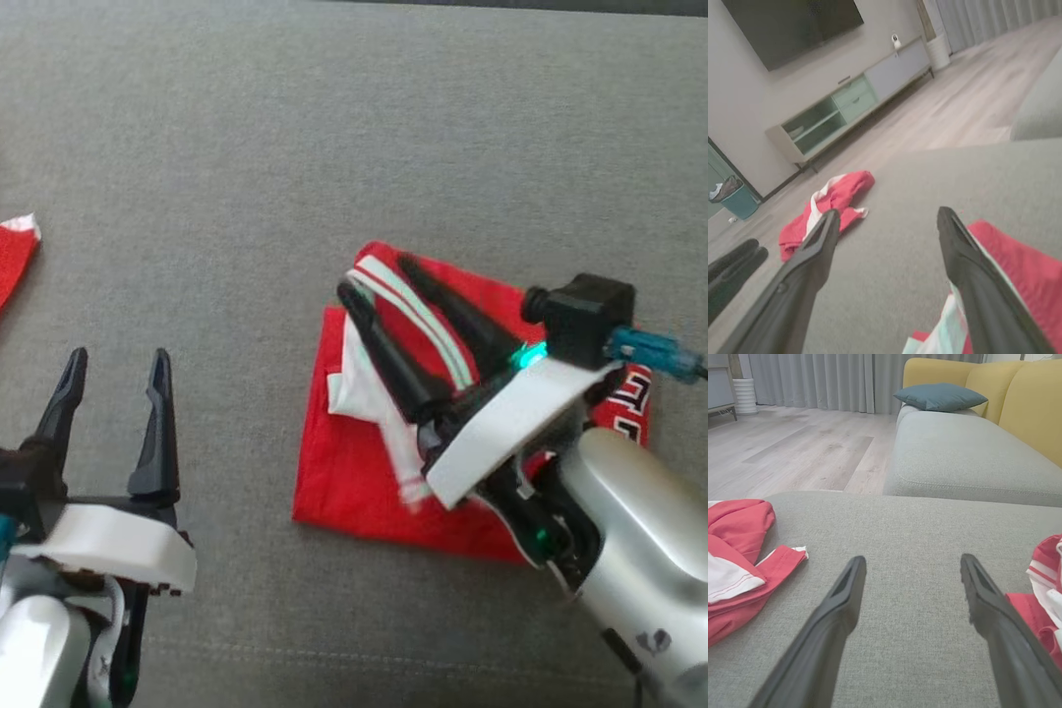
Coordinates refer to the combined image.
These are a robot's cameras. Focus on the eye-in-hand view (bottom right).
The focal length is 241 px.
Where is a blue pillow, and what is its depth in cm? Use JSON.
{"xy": [938, 396], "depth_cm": 151.7}
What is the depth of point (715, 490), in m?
1.186
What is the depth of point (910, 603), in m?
0.233
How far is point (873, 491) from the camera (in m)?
1.319
